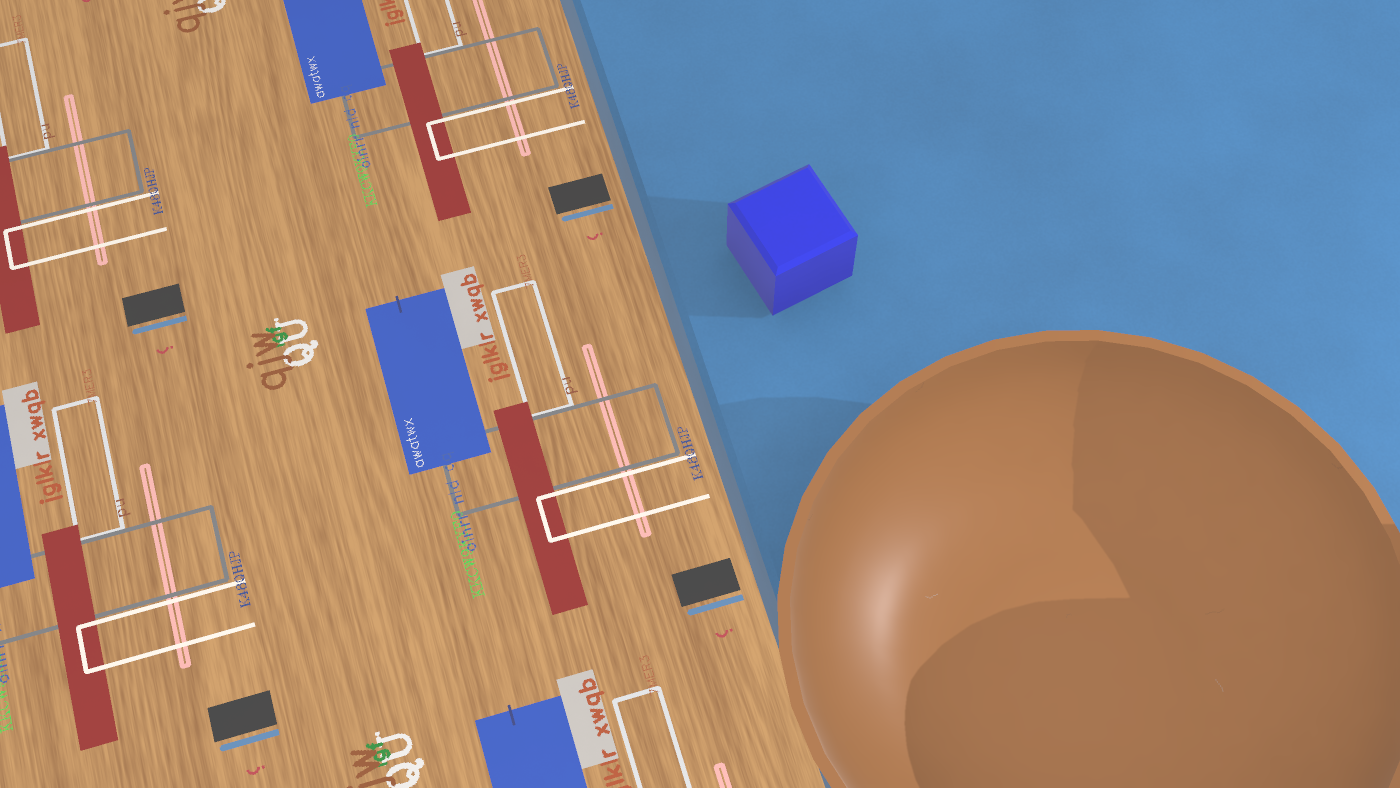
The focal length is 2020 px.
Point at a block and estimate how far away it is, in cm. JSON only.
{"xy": [791, 239], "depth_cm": 53.6}
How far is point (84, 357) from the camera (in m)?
1.30
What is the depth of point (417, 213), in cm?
134.3
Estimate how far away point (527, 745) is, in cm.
119.0
